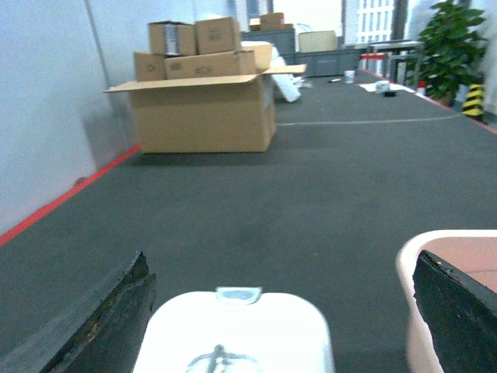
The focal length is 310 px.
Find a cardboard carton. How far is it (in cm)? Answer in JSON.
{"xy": [169, 38], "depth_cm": 99.1}
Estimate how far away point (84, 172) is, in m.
0.995
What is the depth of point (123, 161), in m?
1.091
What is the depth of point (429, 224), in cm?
60.5
